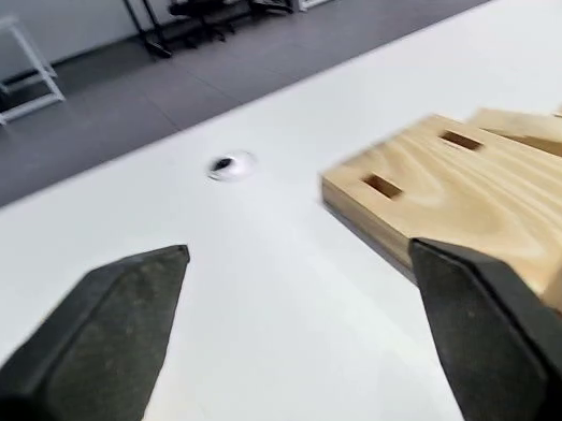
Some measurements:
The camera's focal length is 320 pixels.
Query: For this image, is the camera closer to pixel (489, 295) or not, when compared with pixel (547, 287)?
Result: Yes
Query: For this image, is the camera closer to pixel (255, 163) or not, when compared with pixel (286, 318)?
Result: No
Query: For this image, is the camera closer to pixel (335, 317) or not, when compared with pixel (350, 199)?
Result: Yes
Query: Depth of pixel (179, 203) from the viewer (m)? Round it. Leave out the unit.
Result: 0.34
